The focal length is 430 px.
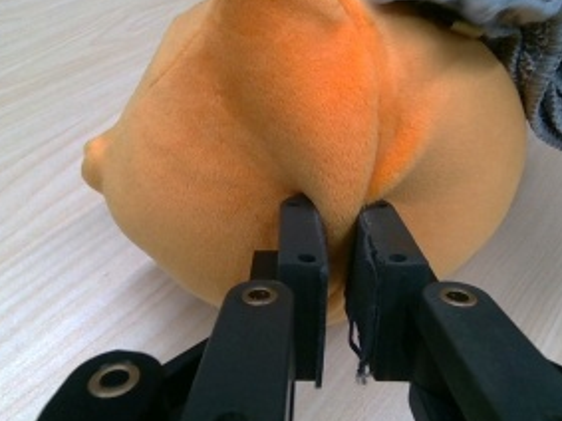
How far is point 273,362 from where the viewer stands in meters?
0.057

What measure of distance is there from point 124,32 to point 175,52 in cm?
19.9

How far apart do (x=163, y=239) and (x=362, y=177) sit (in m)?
0.060

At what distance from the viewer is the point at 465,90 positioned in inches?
4.78

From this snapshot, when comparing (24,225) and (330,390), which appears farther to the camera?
(24,225)

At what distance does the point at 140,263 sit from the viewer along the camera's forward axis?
187 mm

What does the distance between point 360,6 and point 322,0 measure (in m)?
0.028

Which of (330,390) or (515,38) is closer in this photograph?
(515,38)

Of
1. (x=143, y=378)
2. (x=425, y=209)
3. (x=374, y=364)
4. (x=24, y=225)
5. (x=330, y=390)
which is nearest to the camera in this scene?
(x=143, y=378)

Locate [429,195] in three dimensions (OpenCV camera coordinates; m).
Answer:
(0.039, -0.004, 0.110)

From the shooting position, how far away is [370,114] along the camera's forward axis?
10.4 cm

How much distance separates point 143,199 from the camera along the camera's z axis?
12.1 centimetres

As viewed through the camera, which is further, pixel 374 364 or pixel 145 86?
pixel 145 86

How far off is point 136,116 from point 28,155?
12.8 centimetres

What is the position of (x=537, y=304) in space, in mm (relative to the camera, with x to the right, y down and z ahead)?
(115, 43, 189)

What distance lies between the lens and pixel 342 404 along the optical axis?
0.523 ft

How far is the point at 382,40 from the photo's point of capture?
0.377 feet

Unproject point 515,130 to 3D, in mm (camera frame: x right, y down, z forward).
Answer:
(74, -25, 132)

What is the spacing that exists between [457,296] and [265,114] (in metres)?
0.063

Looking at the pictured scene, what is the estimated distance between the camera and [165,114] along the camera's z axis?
120 mm

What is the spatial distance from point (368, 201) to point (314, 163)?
18mm

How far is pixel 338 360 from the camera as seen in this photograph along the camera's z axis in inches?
6.65

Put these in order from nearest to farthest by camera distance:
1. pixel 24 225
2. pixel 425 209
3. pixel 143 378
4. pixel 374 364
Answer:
pixel 143 378
pixel 374 364
pixel 425 209
pixel 24 225
